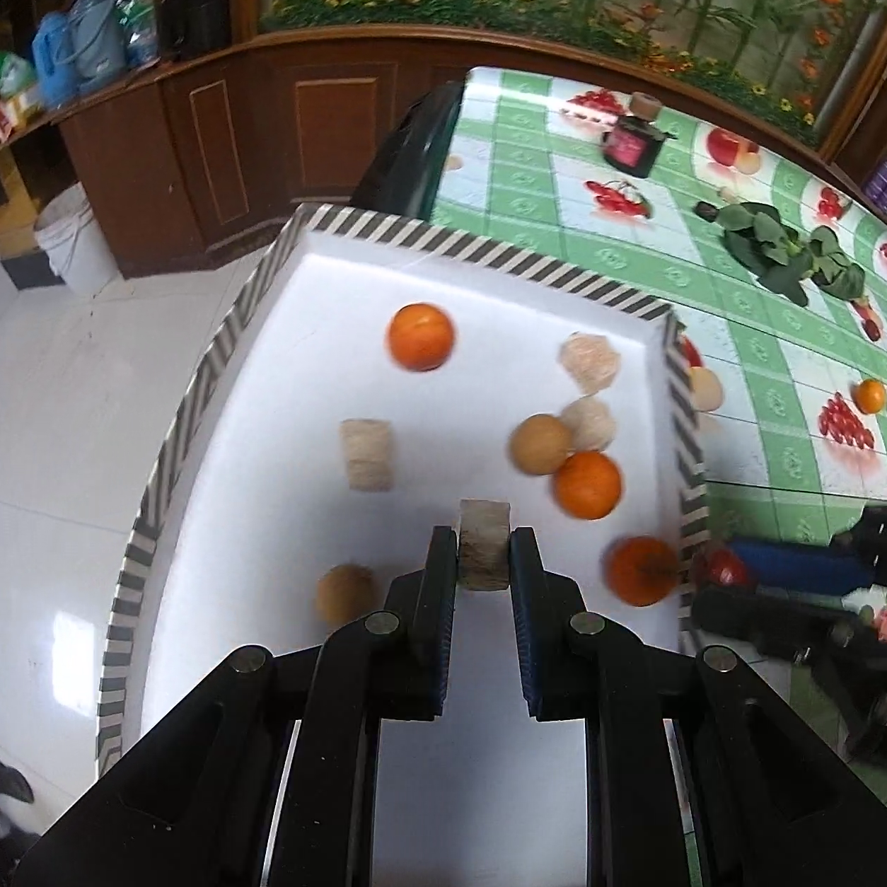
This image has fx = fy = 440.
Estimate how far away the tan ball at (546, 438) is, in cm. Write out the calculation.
Physical size ≈ 2.8 cm
Opposite edges: (518, 467), (562, 423)
Size in the image = √((562 − 518)² + (467 − 423)²) = 62 px
Distance = focal length × physical size / size in the image = 440 × 2.8 / 62 = 19.9 cm
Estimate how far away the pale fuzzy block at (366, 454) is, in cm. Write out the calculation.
Physical size ≈ 2.8 cm
Opposite edges: (366, 419), (367, 491)
Size in the image = √((367 − 366)² + (491 − 419)²) = 72 px
Distance = focal length × physical size / size in the image = 440 × 2.8 / 72 = 17.1 cm
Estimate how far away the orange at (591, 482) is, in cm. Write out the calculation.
Physical size ≈ 3.1 cm
Opposite edges: (564, 510), (613, 461)
Size in the image = √((613 − 564)² + (510 − 461)²) = 69 px
Distance = focal length × physical size / size in the image = 440 × 3.1 / 69 = 19.8 cm
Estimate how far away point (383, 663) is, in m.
0.073
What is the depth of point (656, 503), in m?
0.210
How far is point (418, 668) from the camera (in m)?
0.073
